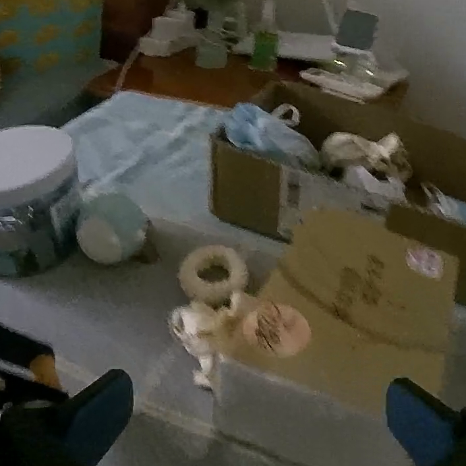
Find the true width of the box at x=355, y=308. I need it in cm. About 9.3 cm.
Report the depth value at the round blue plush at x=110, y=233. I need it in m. The round blue plush at x=110, y=233 sits about 0.308 m away.
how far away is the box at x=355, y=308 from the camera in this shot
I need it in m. 0.234 m from the camera.
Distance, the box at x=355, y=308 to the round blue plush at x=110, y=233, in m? Somewhere around 0.166 m.
